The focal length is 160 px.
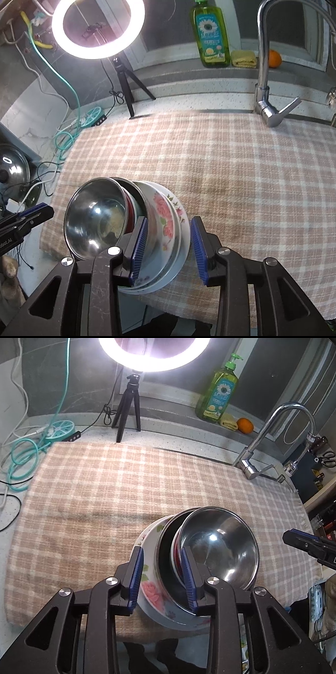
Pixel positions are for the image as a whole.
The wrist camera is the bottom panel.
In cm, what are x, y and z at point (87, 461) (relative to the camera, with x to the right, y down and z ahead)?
(-18.6, -10.4, 32.5)

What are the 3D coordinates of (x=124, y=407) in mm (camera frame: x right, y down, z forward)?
(-118, -271, 365)

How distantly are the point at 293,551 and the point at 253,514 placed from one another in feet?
0.661

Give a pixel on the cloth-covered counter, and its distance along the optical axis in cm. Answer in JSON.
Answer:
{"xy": [103, 498], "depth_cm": 28.6}

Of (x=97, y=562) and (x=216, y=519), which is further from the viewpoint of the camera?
(x=97, y=562)

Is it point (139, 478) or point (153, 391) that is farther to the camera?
point (153, 391)

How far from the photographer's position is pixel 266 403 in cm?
54.6

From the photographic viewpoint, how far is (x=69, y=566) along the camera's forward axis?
0.208 metres

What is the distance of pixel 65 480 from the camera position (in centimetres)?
28.2

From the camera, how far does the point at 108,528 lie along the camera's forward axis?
0.860 ft

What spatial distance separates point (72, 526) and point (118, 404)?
16.19 inches

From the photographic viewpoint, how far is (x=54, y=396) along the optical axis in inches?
12.98

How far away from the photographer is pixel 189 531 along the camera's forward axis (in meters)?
0.178

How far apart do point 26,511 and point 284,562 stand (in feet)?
2.071

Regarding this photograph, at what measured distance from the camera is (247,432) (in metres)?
0.541

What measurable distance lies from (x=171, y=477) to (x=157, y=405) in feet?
1.024

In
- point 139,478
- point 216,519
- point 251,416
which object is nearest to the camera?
point 216,519

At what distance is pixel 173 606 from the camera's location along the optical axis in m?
0.181
